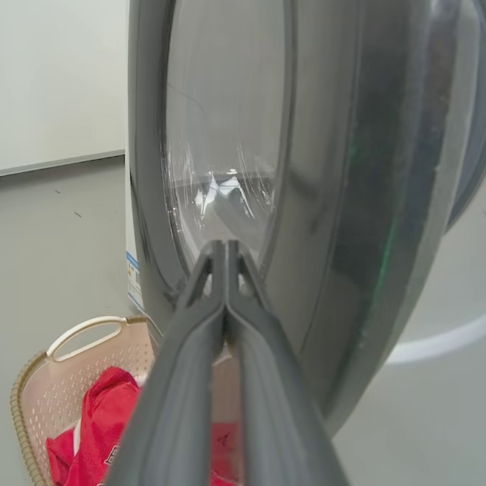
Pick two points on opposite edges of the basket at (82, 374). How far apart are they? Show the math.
Real size ~ 18.9 cm
Opposite edges: (21, 447), (131, 317)
Size in pixels = sqrt((131 - 21)**2 + (447 - 317)**2) = 170 px
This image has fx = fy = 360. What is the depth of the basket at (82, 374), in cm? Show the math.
Depth = focal length * real size / size in pixels = 360 * 18.9 / 170 = 40.0 cm
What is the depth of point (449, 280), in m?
0.251
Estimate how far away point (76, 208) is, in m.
1.058
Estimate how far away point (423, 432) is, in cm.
28.1
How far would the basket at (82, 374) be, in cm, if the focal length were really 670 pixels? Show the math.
Depth = focal length * real size / size in pixels = 670 * 18.9 / 170 = 74.5 cm
